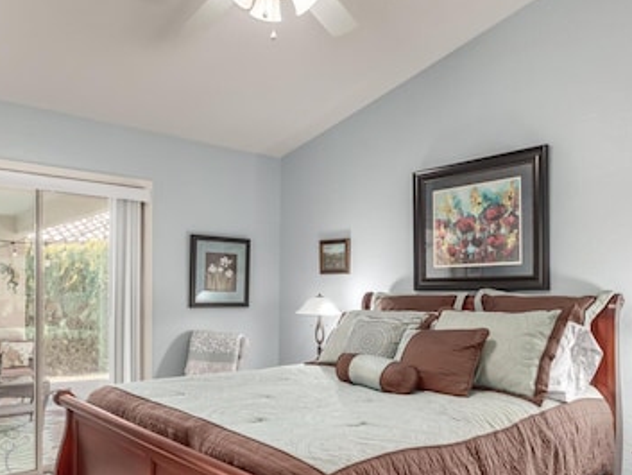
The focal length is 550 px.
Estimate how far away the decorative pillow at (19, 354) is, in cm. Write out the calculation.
Edges: (0, 353), (34, 353)
Actual span ≈ 24.1 cm
Apparent span = 34 − 0 = 34 px
Distance = focal length × actual span ÷ apparent span = 550 × 24.1 ÷ 34 = 389.9 cm
